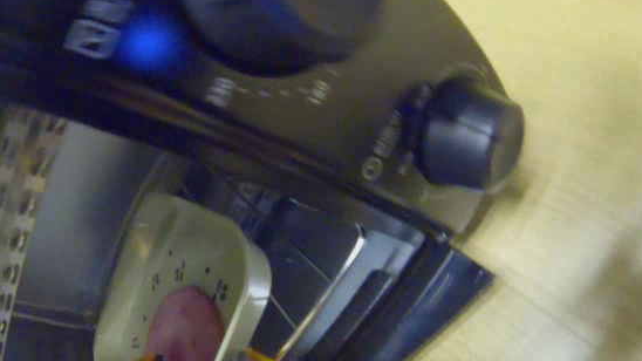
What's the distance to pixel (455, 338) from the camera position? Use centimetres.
15.7 centimetres.
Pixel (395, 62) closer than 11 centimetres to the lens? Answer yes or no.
Yes.
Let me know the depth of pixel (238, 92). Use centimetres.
6.4 centimetres.
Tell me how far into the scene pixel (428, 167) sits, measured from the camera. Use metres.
0.107 metres.
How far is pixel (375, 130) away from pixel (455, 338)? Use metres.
0.127 metres.
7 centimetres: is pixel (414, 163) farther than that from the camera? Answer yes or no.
Yes.
